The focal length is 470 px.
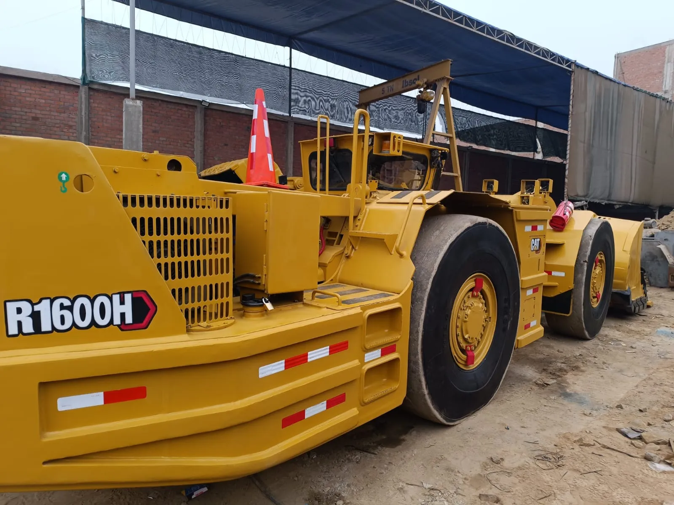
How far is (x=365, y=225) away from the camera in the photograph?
297 cm

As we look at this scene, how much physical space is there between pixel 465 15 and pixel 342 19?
2667 mm

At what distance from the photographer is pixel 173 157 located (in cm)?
215

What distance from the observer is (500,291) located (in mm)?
3406

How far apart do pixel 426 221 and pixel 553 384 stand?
2.11 metres

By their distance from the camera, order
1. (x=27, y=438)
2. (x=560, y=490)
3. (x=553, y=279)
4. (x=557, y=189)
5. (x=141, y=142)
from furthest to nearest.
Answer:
1. (x=557, y=189)
2. (x=141, y=142)
3. (x=553, y=279)
4. (x=560, y=490)
5. (x=27, y=438)

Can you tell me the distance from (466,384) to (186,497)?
183cm

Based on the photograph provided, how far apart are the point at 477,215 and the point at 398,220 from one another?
3.91ft

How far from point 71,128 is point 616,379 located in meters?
8.89

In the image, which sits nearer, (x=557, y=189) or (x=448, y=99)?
(x=448, y=99)

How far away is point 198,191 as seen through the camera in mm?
2178

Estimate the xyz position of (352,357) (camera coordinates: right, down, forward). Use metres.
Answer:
(0.08, 0.52, 2.34)

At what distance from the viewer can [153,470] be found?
168cm

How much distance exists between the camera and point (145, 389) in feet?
5.47

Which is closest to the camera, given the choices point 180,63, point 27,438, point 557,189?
point 27,438

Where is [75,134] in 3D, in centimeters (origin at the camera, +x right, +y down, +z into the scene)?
(-464, -209, 841)

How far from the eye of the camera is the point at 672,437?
312cm

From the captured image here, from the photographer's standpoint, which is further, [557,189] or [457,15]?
[557,189]

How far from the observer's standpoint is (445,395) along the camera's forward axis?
2.96 meters

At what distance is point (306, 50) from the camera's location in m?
12.0

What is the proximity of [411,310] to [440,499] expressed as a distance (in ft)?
3.24

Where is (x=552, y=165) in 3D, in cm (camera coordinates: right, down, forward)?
(887, -359, 1958)

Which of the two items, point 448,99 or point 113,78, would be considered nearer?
point 448,99
